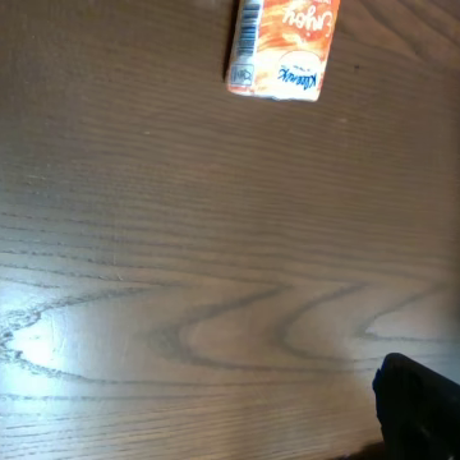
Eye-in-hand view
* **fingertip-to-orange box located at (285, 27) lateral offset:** Right by 2.4 inches.
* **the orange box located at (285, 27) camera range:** 8.7 inches.
